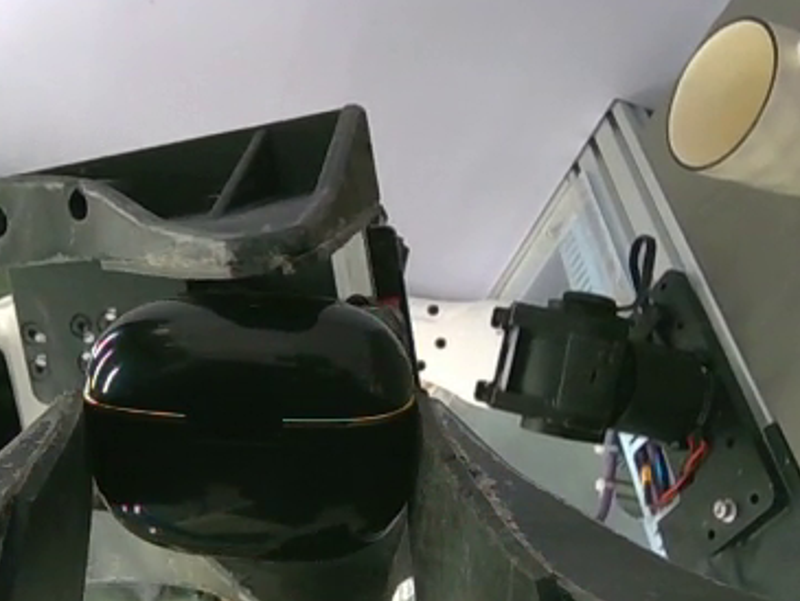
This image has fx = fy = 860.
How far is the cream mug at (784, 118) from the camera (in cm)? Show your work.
Physical span ~ 9.4 cm
Opposite edges: (784, 27), (784, 194)
Span in pixels = 194 - 27 = 167 px
Depth = focal length * physical span / span in pixels = 860 * 9.4 / 167 = 48.4 cm
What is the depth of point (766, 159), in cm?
46.4
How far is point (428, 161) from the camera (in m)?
0.817
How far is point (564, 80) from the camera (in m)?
0.751
